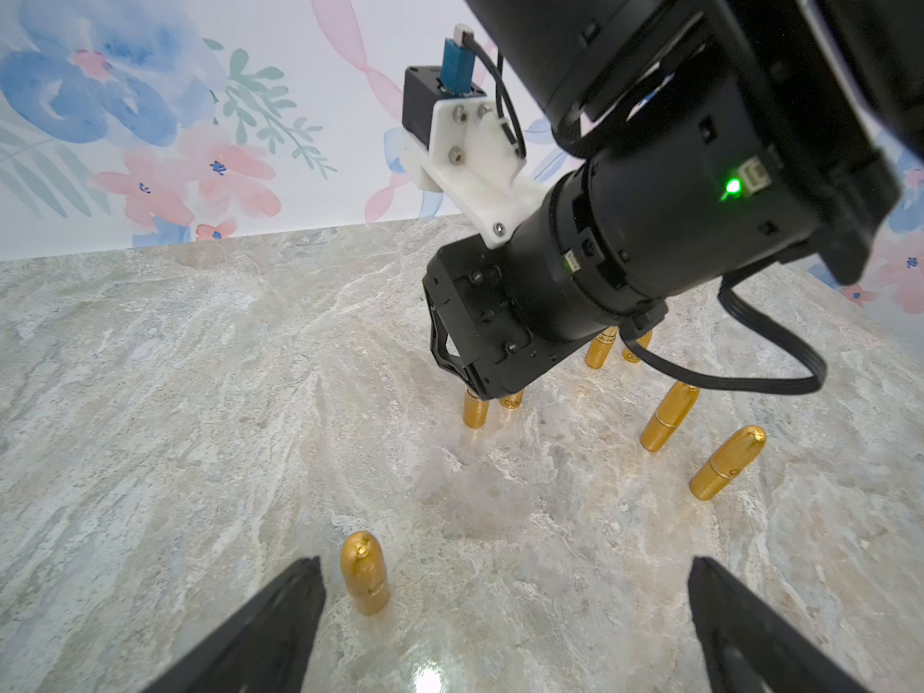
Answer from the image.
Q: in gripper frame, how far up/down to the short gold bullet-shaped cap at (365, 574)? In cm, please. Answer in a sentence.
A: The TCP, moving up or down in the gripper frame to center on the short gold bullet-shaped cap at (365, 574), needs to go 6.9 centimeters down.
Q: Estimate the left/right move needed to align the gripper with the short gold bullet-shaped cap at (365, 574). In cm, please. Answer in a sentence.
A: Measured sideways from the fingers, the position of the short gold bullet-shaped cap at (365, 574) is 6.1 centimeters to the left.
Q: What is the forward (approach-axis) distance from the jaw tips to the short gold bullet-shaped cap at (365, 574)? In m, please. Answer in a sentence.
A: In the pointing direction, the distance still to close between the jaws and the short gold bullet-shaped cap at (365, 574) is 0.047 meters.
